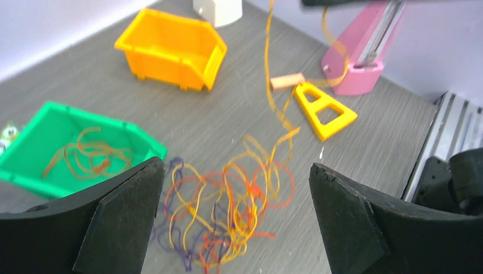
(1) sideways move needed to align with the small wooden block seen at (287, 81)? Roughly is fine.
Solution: 10 centimeters right
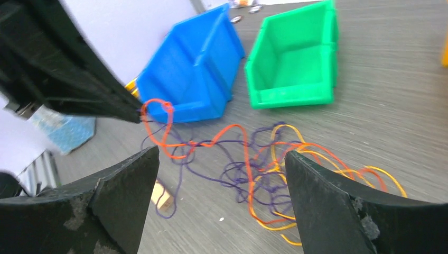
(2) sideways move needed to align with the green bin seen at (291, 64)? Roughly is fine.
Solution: 13 centimeters right
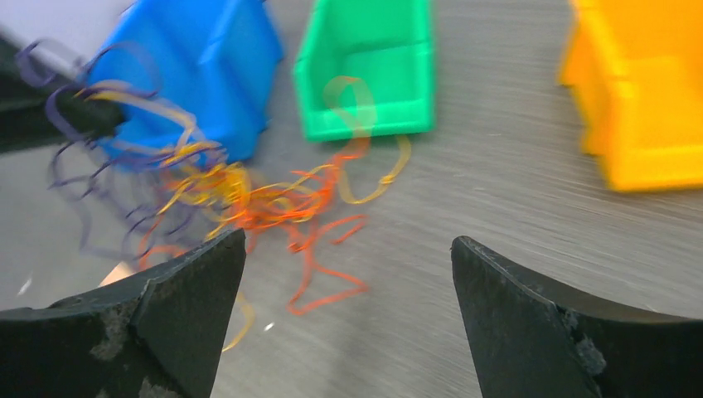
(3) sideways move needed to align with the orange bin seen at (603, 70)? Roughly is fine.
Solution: 18 centimeters right
